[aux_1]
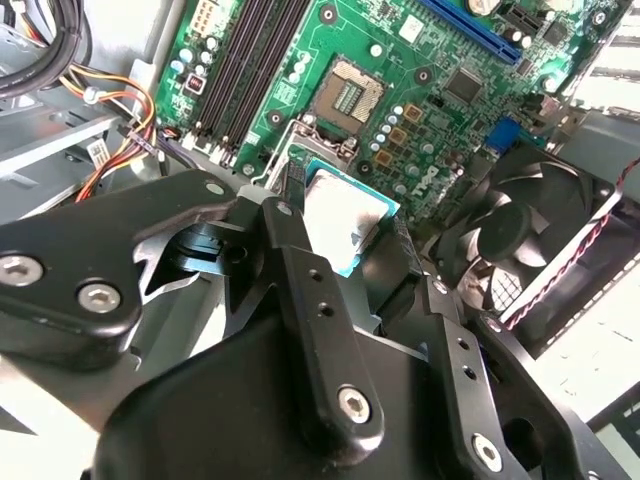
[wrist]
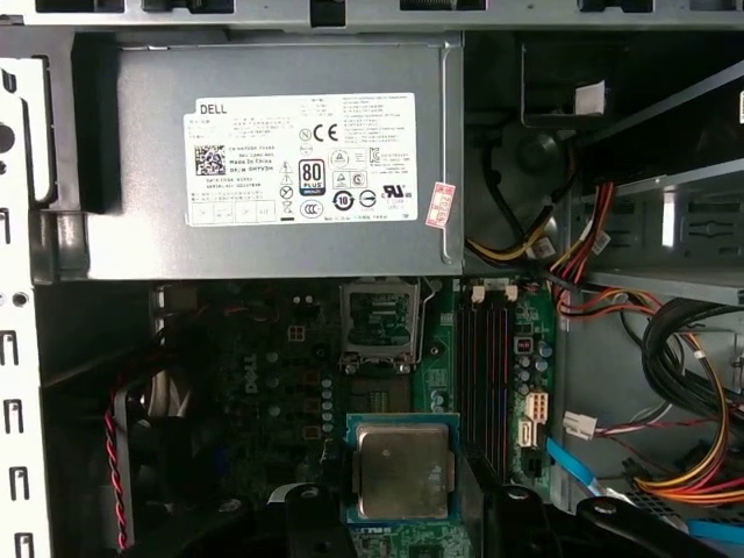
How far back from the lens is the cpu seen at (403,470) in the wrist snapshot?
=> Approx. 0.151 m.
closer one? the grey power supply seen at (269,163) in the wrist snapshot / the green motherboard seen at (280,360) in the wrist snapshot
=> The grey power supply.
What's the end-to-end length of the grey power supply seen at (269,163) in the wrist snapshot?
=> Approx. 0.119 m.
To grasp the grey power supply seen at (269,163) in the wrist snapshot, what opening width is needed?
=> Approx. 0.078 m.
